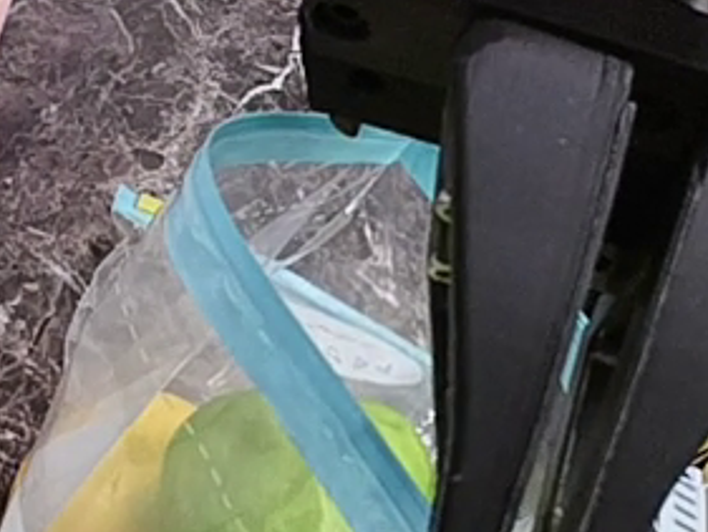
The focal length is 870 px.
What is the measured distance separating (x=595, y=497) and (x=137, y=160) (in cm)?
36.9

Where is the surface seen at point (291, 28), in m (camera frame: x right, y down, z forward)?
(-0.046, -0.165, 0.590)

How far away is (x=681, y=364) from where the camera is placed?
8.5cm

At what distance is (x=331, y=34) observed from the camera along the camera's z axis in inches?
4.36

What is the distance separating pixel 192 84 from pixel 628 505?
439 millimetres

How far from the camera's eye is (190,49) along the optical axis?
0.511 m

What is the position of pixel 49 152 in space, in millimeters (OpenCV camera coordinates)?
(-145, -55, 394)

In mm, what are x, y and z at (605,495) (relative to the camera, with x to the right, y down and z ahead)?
(26, 24, 86)

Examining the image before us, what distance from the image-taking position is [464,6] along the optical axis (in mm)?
96

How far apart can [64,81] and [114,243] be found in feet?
0.364

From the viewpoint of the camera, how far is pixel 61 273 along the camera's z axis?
0.352 metres

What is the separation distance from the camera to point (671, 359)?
0.085m

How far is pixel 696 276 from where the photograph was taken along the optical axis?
86 millimetres

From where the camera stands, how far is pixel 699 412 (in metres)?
0.085

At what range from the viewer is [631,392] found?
8.6 centimetres

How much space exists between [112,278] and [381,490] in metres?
0.260
